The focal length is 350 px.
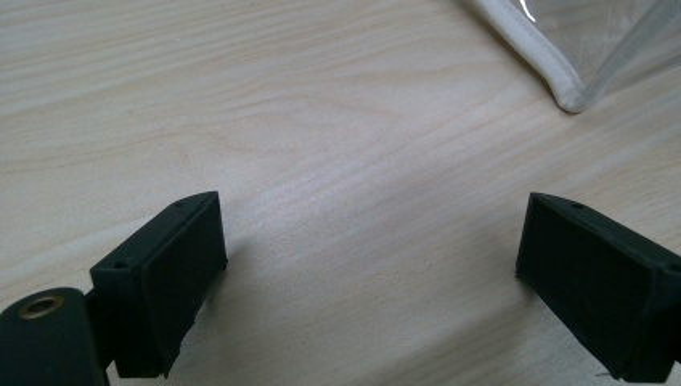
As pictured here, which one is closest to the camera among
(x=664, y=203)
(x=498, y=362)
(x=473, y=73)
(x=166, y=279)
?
(x=166, y=279)

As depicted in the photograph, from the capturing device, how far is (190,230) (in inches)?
2.90

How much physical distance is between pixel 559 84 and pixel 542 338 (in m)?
0.092

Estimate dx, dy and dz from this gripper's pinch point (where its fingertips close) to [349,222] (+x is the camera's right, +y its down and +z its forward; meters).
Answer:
(-0.007, 0.002, -0.003)

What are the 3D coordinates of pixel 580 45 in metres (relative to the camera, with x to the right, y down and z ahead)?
(0.099, -0.061, 0.143)

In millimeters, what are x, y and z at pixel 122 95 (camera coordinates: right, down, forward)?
(-84, -38, 133)

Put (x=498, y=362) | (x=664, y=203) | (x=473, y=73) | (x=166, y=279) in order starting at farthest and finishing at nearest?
(x=473, y=73) → (x=664, y=203) → (x=498, y=362) → (x=166, y=279)

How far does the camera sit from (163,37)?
0.148 m

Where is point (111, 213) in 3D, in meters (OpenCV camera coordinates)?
(-0.074, 0.006, 0.112)

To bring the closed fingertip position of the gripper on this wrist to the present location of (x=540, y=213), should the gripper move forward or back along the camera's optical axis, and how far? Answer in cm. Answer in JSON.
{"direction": "back", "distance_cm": 2.9}

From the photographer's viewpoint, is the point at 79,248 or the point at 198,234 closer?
the point at 198,234

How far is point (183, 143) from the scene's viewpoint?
12.4cm

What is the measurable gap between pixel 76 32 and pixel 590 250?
200mm

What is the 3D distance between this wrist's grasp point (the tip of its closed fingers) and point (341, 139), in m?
0.030

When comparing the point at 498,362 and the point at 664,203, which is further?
the point at 664,203

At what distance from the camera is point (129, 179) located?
11.7 cm

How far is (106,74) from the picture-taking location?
13.8 centimetres

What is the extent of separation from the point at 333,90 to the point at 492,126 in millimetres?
61

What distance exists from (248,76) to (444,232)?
0.095 meters

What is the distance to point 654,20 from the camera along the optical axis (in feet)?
0.338

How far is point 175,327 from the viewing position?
0.065m

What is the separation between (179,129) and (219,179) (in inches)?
1.07

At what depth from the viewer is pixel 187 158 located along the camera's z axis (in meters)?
0.121

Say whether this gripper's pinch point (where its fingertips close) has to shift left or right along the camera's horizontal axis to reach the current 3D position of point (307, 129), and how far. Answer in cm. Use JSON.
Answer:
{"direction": "left", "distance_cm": 2.2}

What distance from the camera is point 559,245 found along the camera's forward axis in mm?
79

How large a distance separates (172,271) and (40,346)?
0.022 meters

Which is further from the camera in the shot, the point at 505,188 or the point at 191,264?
the point at 505,188
